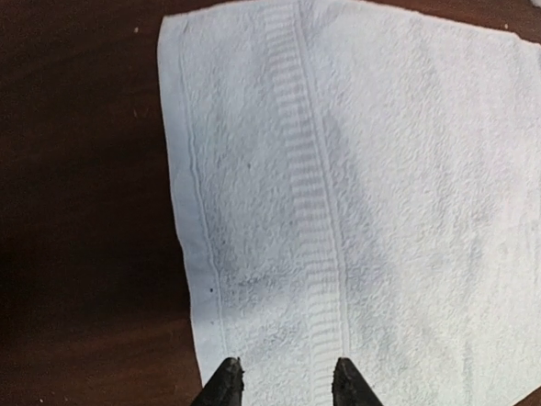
- Find the distance between the point at (407, 273) and the camera. Give it in m.
- 0.168 m.
- Pick the farther one: the point at (110, 188) or the point at (523, 174).
- The point at (523, 174).
- How far does the point at (101, 192) lie from the point of view of this shot in m?
- 0.149 m.
- Distance from the point at (523, 174) to the point at (110, 188) in m?
- 0.288 m.
- How far off is the point at (400, 269) from whoever took this picture in m?
- 0.168 m.
- Please determine how far apart the point at (426, 83) and the point at (101, 192) are. Give it in m.
- 0.211 m.
- What's the distance between the point at (400, 269) and the point at (407, 273) in m?
- 0.005 m.
